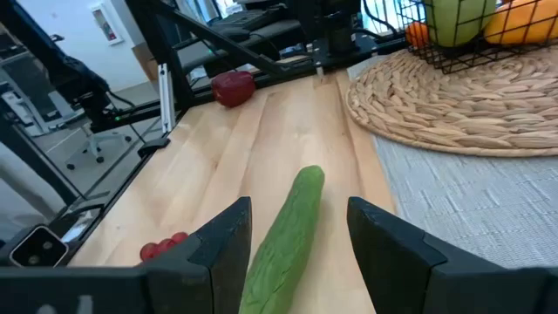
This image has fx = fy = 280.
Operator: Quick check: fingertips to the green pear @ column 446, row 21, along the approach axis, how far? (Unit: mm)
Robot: About 289 mm, forward only.
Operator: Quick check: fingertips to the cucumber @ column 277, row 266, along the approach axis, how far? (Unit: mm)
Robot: About 62 mm, forward only.
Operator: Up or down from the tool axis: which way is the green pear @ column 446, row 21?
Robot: Move up.
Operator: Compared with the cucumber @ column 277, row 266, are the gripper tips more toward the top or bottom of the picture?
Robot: The gripper tips are nearer the top of the picture than the cucumber @ column 277, row 266.
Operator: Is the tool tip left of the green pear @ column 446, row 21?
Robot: yes
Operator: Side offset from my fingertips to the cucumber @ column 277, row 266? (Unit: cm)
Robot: 1.0 cm left or so.
